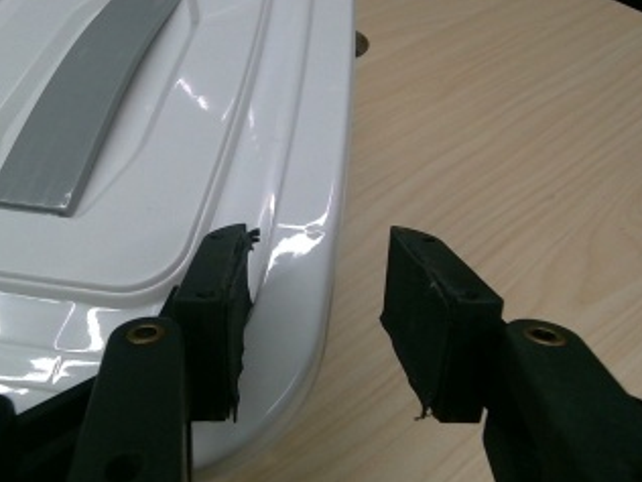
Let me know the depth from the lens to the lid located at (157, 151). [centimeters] The lid located at (157, 151) sits about 12.6 cm away.
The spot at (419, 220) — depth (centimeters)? About 28.5 cm.
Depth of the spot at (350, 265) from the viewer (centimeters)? It's about 26.5 cm away.
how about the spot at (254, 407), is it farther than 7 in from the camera no
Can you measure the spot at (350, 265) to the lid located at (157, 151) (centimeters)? approx 15.9 cm
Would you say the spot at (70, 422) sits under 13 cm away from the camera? yes
